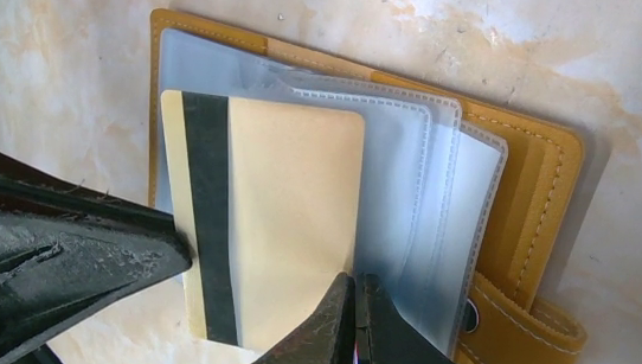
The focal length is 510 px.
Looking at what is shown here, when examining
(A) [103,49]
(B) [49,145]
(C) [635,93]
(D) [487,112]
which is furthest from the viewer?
(B) [49,145]

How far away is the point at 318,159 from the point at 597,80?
70mm

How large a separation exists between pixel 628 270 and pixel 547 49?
0.170ft

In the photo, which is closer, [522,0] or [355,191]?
[522,0]

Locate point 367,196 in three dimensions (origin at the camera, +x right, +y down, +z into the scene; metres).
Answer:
(0.013, 0.004, 0.140)

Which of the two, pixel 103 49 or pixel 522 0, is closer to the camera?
pixel 522 0

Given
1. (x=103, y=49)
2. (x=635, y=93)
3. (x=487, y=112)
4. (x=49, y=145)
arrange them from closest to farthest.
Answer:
(x=635, y=93) → (x=487, y=112) → (x=103, y=49) → (x=49, y=145)

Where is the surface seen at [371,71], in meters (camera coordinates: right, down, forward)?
(0.014, -0.030, 0.142)

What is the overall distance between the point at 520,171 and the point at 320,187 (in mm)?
53

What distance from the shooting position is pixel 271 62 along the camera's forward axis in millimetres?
160

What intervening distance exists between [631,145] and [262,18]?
0.116m

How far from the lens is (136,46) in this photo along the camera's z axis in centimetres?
22.1

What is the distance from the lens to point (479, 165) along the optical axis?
0.117m

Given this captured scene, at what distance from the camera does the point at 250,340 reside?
168mm

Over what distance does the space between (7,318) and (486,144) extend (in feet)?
0.504

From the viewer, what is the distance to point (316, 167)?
0.455 feet

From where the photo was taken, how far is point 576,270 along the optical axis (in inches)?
4.42

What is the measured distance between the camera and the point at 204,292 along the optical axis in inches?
6.50

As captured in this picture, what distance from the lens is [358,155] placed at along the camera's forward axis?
135 millimetres

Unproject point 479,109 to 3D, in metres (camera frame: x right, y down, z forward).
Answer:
(0.038, -0.017, 0.121)

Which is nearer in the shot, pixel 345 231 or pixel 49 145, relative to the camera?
pixel 345 231

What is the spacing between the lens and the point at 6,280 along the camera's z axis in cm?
15.9
